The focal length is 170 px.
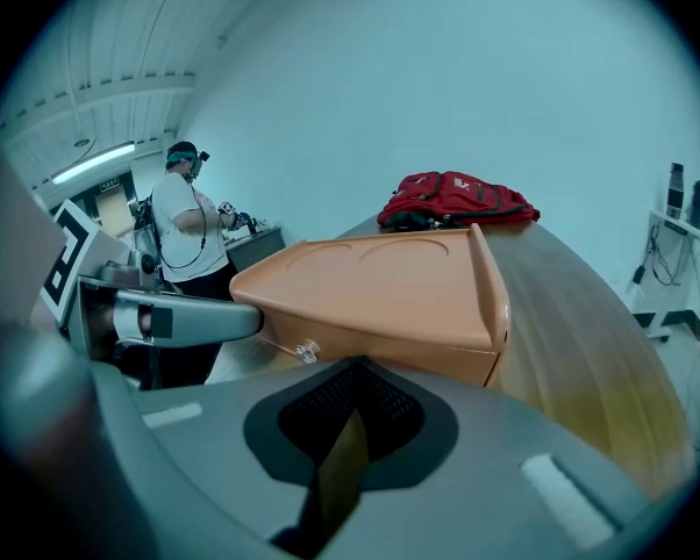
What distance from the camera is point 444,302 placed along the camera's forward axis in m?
0.098

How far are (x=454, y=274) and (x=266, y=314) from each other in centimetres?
15.2

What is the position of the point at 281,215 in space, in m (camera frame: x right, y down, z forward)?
(-0.519, -0.486, 1.247)

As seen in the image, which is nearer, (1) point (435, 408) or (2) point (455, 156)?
(1) point (435, 408)

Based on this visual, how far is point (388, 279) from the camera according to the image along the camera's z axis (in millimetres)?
126

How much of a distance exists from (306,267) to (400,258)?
9.0 cm

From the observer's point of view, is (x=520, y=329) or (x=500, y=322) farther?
(x=520, y=329)

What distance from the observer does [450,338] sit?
0.277 ft

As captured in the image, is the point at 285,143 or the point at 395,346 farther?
the point at 285,143

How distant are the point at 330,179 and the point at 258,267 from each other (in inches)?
36.56

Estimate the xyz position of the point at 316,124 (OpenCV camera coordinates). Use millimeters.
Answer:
(-195, -860, 778)

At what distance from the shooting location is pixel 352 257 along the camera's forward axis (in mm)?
164

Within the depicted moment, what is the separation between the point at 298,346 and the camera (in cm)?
14.0

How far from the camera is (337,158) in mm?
840

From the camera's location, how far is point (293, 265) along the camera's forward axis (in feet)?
0.619

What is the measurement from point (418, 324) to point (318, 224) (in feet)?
3.765

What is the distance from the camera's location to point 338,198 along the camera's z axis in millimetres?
966

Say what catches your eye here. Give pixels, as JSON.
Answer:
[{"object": "small clear knob", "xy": [307, 351]}]
